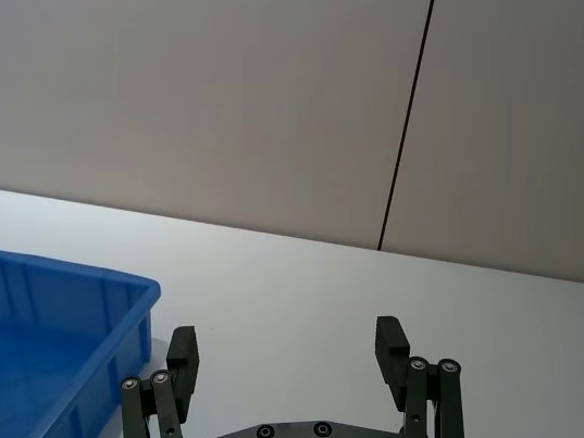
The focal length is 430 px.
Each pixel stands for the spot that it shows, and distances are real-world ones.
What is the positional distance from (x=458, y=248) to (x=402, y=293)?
0.138m

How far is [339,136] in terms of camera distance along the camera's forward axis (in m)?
0.541

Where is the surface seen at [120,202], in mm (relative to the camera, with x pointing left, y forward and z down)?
(255, 624, -24)

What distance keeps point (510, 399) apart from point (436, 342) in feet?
0.260

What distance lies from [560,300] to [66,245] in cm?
59.8

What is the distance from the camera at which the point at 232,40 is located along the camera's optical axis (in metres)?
0.511

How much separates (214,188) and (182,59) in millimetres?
173

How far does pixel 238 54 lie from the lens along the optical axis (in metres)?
0.516

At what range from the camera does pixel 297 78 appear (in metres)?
0.519

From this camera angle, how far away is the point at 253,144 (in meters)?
0.561

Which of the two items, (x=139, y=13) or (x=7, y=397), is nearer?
(x=7, y=397)

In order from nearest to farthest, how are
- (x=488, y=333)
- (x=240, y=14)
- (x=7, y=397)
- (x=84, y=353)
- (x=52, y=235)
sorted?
(x=7, y=397), (x=84, y=353), (x=488, y=333), (x=240, y=14), (x=52, y=235)

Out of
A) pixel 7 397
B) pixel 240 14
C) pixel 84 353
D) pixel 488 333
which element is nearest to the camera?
pixel 7 397

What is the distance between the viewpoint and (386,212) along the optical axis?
576 millimetres

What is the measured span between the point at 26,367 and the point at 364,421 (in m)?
0.280

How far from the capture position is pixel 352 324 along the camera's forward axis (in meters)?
0.442

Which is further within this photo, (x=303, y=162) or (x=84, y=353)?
(x=303, y=162)

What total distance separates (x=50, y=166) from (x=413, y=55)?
52.1cm

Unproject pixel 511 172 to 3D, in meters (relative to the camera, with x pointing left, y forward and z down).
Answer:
(-0.265, 0.526, -0.056)

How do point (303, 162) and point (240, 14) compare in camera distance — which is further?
point (303, 162)

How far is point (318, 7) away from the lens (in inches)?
19.03

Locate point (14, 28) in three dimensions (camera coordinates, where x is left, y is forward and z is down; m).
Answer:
(0.357, 0.535, -0.246)

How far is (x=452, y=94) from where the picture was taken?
1.638ft
